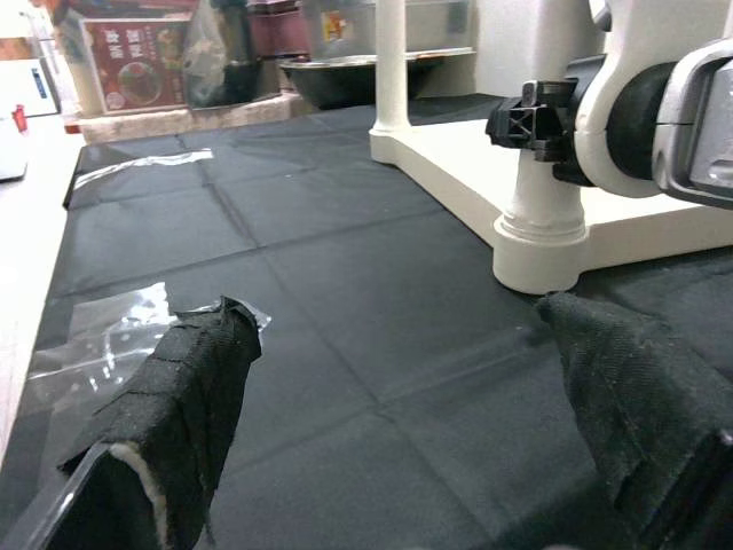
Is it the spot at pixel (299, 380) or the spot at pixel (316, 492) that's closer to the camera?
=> the spot at pixel (316, 492)
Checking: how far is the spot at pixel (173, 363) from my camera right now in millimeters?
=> 72 mm
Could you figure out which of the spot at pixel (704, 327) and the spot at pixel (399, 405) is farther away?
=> the spot at pixel (704, 327)
